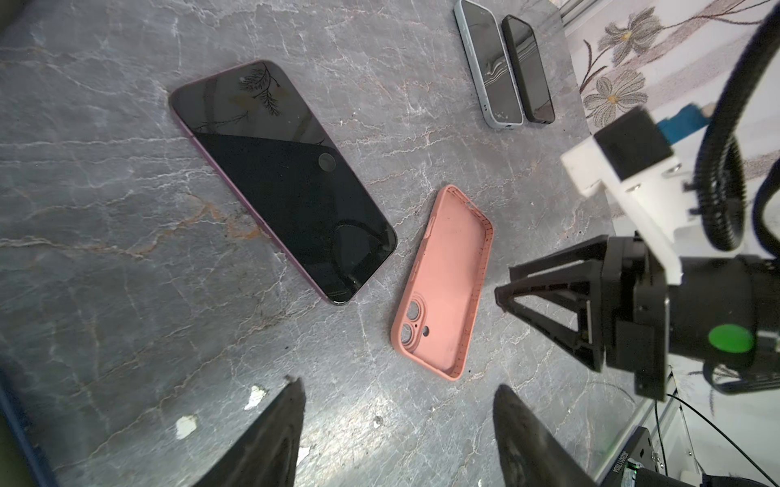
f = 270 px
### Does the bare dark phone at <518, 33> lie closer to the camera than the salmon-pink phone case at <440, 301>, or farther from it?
farther

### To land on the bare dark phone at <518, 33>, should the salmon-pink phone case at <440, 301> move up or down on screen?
up

